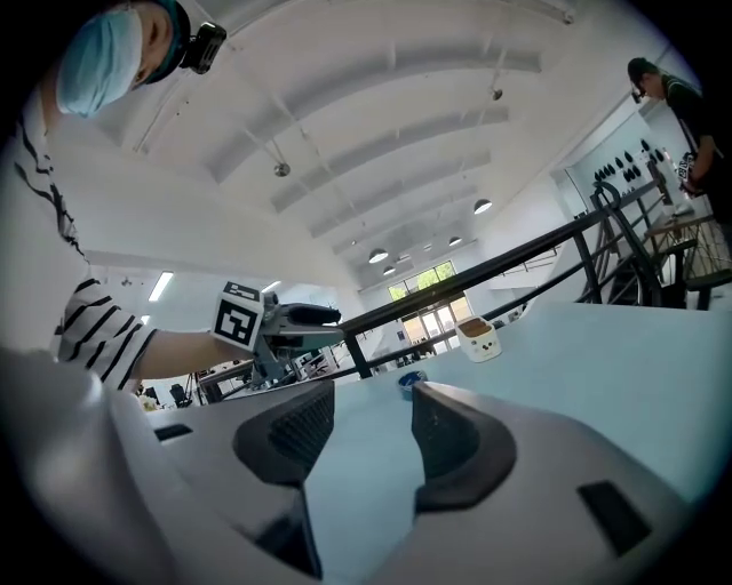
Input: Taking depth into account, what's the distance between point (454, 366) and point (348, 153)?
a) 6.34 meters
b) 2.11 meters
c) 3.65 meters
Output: c) 3.65 meters
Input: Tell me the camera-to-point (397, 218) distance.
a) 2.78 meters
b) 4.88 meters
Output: b) 4.88 meters
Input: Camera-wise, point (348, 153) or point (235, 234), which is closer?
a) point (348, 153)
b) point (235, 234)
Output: b) point (235, 234)
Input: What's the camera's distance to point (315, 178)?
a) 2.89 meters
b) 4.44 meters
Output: a) 2.89 meters
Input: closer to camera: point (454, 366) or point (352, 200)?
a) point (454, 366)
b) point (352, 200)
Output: a) point (454, 366)
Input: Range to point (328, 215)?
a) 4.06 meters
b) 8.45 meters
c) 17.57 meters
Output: a) 4.06 meters
